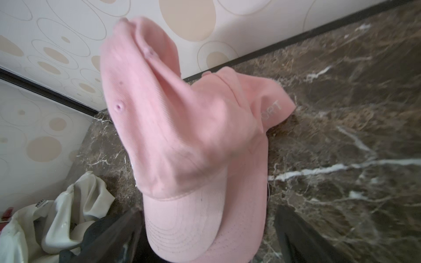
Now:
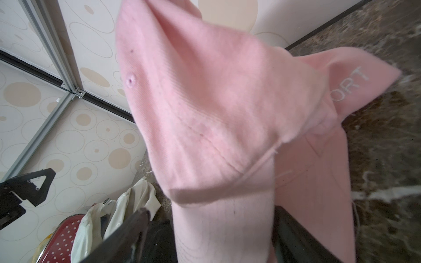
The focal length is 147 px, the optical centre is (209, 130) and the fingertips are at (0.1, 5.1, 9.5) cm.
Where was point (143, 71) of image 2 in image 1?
[131, 100]
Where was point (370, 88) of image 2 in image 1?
[281, 115]
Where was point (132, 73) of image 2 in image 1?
[121, 101]
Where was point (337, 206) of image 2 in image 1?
[260, 186]
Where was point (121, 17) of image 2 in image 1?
[111, 52]
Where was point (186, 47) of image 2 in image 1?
[175, 96]
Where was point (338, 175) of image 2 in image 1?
[262, 167]
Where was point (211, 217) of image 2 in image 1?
[184, 205]
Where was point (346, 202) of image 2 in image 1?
[264, 182]
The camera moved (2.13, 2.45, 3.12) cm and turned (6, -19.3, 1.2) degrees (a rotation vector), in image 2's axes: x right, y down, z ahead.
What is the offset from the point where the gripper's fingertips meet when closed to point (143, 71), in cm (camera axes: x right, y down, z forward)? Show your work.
In image 1: (131, 100)
Lens distortion: small
With the camera's turn undone = (131, 100) rotated by (-6, 19.3, -1.2) degrees = (187, 119)
Disparity in y = 119 − 71 = 48 px
Pixels from centre = 119 − 130 = -11 px
Depth = (focal length × move down − pixels from centre × move ahead) / disparity = (147 × 2.45 − (-11) × 3.12) / 48 = (360.15 − (-34.32)) / 48 = 394.47 / 48 = 8.2 cm
Right of the camera ≈ -3.7 cm
Down from the camera ≈ -3.1 cm
Offset = (right, down, depth) − fingertips = (-3.7, -3.1, 8.2) − (0.1, 5.1, 9.5) = (-3.8, -8.2, -1.3) cm
Between the fingers? no
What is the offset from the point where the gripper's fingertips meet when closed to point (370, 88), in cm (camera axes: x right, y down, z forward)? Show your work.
In image 1: (281, 115)
Lens distortion: small
With the camera's turn undone = (281, 115) rotated by (-6, 19.3, -1.2) degrees = (357, 126)
Disparity in y = 126 − 88 = 38 px
Pixels from centre = 126 − 130 = -4 px
Depth = (focal length × move down − pixels from centre × move ahead) / disparity = (147 × 2.45 − (-4) × 3.12) / 38 = (360.15 − (-12.48)) / 38 = 372.63 / 38 = 9.8 cm
Right of the camera ≈ 10.7 cm
Down from the camera ≈ -2.6 cm
Offset = (right, down, depth) − fingertips = (10.7, -2.6, 9.8) − (0.1, 5.1, 9.5) = (10.6, -7.7, 0.3) cm
Between the fingers? no
